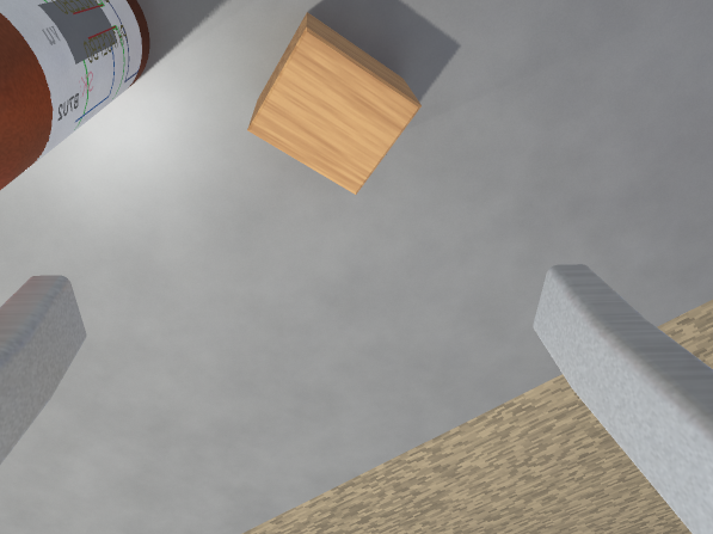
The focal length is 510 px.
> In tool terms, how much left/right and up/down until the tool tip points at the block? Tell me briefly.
1.2 cm right and 0.2 cm up, then it's aligned.
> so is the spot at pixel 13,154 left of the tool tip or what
Yes.
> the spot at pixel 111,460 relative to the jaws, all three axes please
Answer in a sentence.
Move the gripper 16.9 cm left, 31.9 cm down and 21.1 cm forward.
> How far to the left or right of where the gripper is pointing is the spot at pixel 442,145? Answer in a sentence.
That's 8.0 cm right.
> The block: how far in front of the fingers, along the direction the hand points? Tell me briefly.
The block: 14.7 cm.
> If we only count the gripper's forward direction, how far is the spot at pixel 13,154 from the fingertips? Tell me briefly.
6.3 cm more.
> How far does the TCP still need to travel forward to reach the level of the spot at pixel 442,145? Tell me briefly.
20.3 cm along the approach axis.
